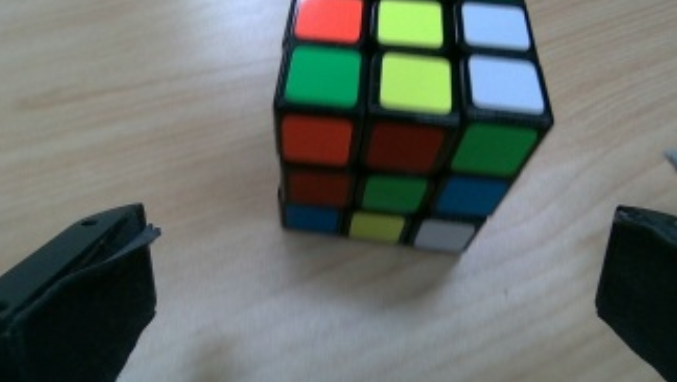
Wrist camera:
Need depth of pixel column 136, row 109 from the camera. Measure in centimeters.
16.1
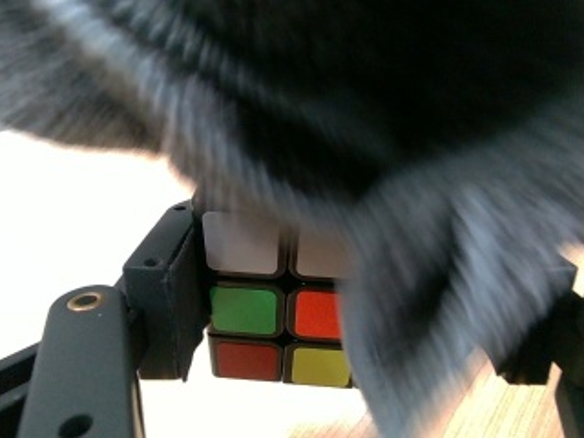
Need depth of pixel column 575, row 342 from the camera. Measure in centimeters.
6.7
